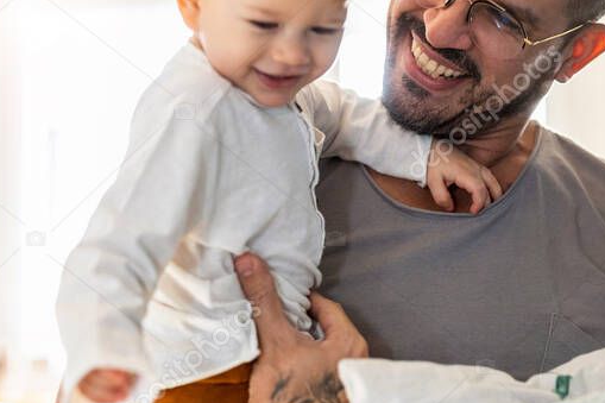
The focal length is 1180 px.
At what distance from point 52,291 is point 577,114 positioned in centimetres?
103

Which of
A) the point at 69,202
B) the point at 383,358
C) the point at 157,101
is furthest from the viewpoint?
the point at 69,202

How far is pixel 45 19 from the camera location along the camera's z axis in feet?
6.16

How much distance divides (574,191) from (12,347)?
1.19 metres

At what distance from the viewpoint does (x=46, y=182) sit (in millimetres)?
1800

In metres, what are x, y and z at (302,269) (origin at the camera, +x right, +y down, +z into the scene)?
(0.00, 0.05, 0.83)

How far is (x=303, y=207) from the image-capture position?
2.68 feet

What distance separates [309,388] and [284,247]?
0.10 metres

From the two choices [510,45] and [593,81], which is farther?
[593,81]

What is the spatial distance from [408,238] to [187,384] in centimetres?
23

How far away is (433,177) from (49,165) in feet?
3.31

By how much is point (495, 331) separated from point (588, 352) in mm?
75

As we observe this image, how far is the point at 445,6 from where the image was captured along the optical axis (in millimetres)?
949

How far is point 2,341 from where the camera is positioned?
1963mm

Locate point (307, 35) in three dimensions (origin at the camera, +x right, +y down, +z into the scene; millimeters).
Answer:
(3, -107, 758)

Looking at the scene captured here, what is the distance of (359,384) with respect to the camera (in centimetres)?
76

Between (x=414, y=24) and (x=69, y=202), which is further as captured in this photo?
(x=69, y=202)

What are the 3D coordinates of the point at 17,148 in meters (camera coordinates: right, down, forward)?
(-0.44, -0.08, 1.87)

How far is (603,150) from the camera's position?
7.31 ft

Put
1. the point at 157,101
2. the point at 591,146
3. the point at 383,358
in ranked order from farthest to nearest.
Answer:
the point at 591,146, the point at 383,358, the point at 157,101

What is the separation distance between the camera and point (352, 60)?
1186 millimetres

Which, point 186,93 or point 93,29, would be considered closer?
point 186,93

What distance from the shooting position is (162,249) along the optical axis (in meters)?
0.71
